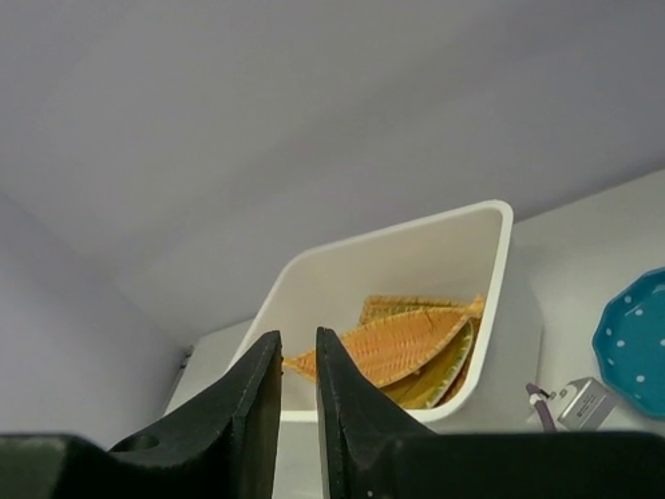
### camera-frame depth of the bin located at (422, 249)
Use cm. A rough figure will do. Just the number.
66

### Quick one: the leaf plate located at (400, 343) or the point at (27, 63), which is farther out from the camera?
point at (27, 63)

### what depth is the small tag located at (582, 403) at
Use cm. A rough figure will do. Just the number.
36

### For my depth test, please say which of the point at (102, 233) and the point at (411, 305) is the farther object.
point at (102, 233)

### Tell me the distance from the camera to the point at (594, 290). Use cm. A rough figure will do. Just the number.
63

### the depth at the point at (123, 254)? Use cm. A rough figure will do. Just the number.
104

